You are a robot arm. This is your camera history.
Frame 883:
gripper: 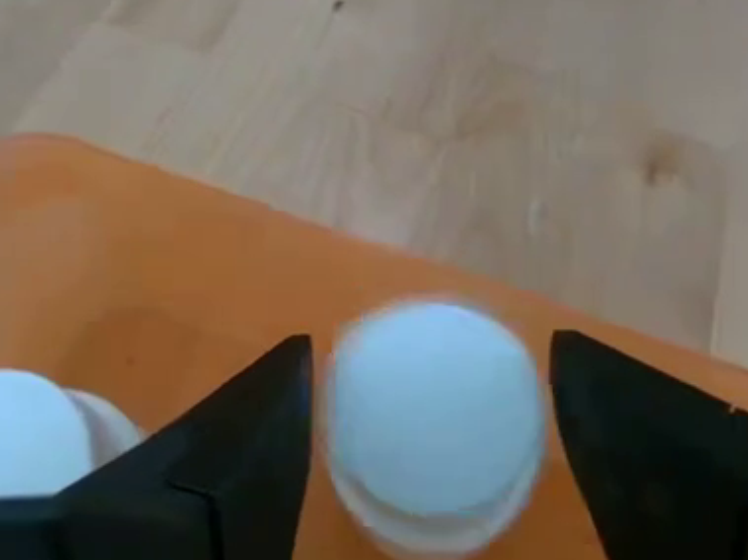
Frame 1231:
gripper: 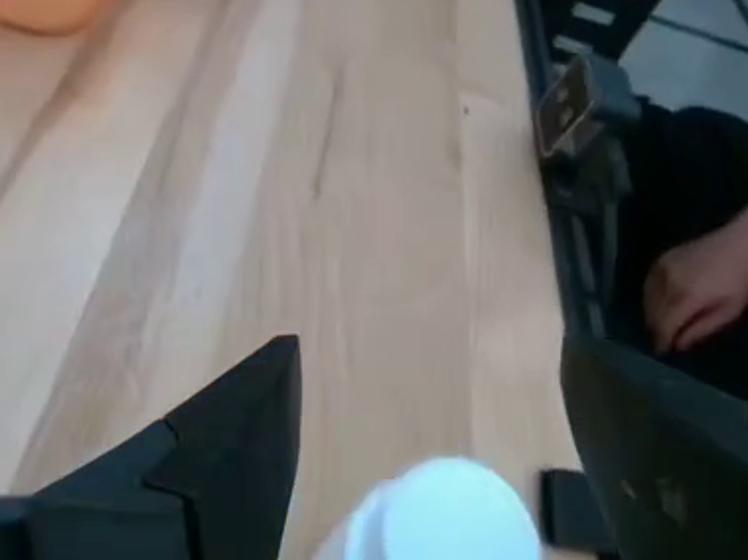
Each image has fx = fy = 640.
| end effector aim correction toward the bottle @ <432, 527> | Right by 0 cm, down by 4 cm. |
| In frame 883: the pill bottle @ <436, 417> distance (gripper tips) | 2 cm. |
